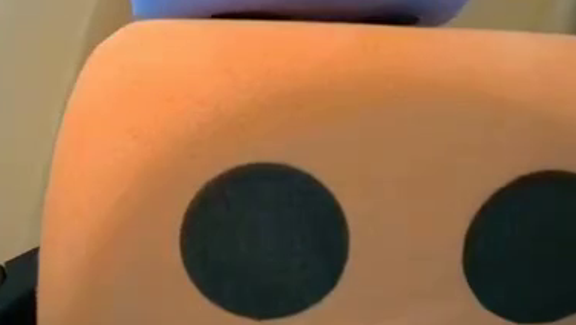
Tell me the distance between the camera and the spot at x=264, y=94.
5.4cm
Tell me the distance between the camera and the spot at x=54, y=287.
5.8cm
Tell me the distance between the camera and the spot at x=23, y=218.
17.5cm
Tell me the distance between the camera and the spot at x=512, y=22.
20.6cm
Tell me the distance between the camera and the spot at x=458, y=288.
5.7cm
